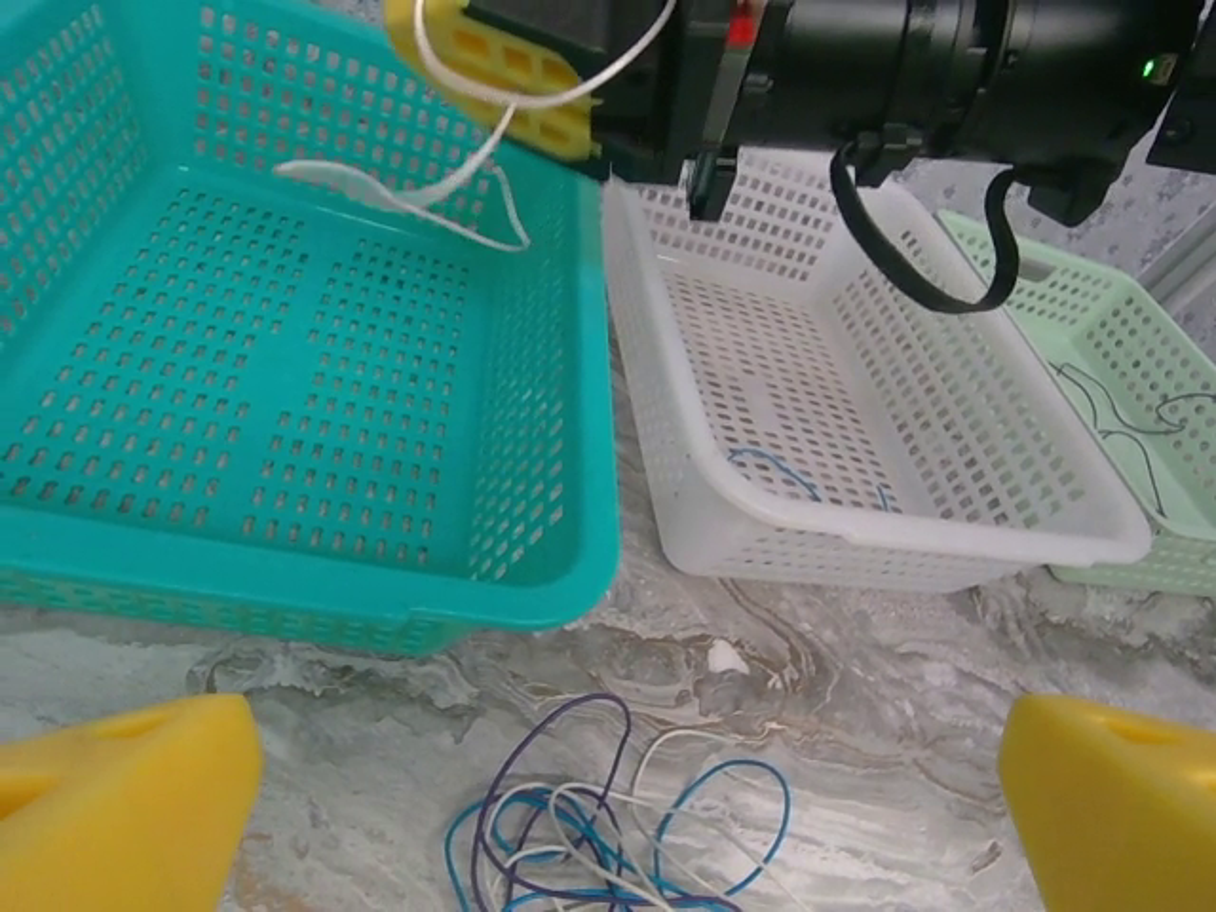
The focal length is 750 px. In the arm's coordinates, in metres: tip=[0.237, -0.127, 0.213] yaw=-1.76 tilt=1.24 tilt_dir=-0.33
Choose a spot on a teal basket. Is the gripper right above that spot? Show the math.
Teal basket: at (551, 589)
Going straight down, the gripper lands: below the image
Error right in the image ~ 0.014 m
Error up in the image ~ 0.084 m
Image right, in the arm's axes = (cos(yaw), sin(yaw)) = (cos(-1.76), sin(-1.76)) = (-0.188, -0.982)
Image up, in the arm's axes = (-sin(yaw), cos(yaw)) = (0.982, -0.188)
Move = error right * image right + error up * image up = 0.014 * (-0.188, -0.982) + 0.084 * (0.982, -0.188) = (0.080, -0.030) m
New position = tip + move = (0.237, -0.127) + (0.080, -0.030) = (0.317, -0.157) m
Distance to move = sqrt(0.080**2 + (-0.030)**2) = 0.085 m
Lined up (within 0.02 m)? 0.085 >= 0.02, so no
